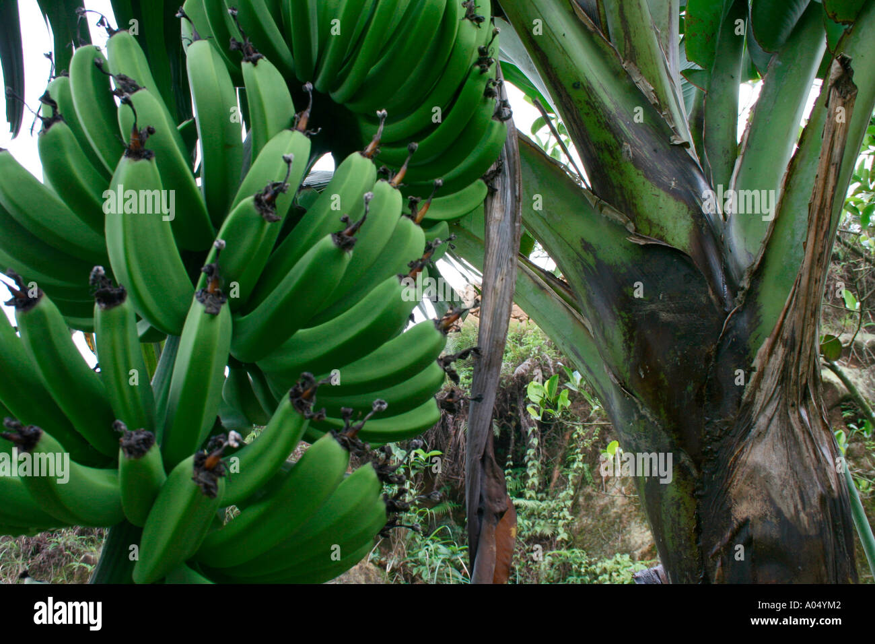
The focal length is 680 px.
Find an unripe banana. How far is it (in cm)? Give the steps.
Position in the image: (198, 372)
Edges: (173, 465), (215, 265)
Apparent size = √((215 - 173)² + (465 - 265)²) = 204 px
Physical size ≈ 14.0 cm
Distance from the camera = focal length × physical size / apparent size = 680 × 14.0 / 204 = 46.7 cm
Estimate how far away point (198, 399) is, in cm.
46.9
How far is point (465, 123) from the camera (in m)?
0.663
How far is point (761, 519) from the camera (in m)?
0.590
